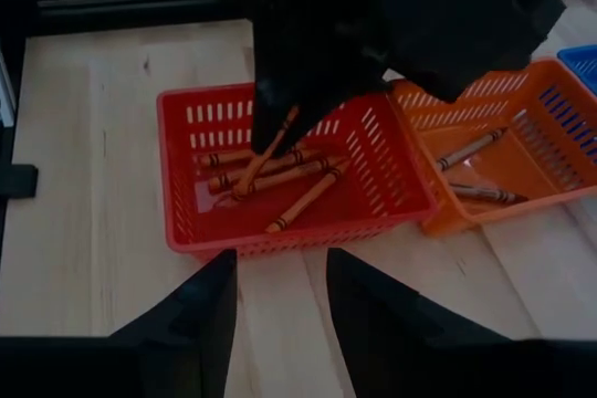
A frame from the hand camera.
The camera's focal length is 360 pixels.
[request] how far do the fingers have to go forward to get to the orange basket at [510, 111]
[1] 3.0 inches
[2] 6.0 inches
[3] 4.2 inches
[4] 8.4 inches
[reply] 4
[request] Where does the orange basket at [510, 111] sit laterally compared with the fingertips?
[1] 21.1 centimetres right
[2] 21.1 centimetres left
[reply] 1
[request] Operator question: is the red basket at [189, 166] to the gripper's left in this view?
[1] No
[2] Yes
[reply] 2
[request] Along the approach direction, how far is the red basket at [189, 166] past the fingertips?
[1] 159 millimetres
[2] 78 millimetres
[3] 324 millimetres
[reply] 1
